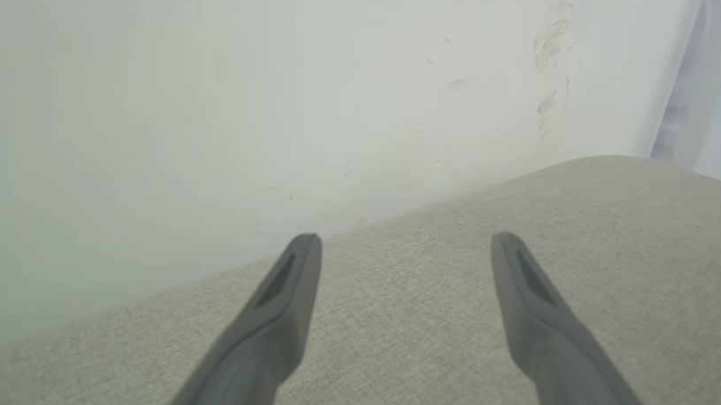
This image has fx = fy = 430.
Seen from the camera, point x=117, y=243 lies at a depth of 39.2 cm.
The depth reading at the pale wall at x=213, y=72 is 39.1 cm.
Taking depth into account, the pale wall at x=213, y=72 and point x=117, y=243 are 16.7 cm apart.
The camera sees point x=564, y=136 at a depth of 71.1 cm.
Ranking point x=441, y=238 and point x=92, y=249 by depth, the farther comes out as point x=92, y=249.
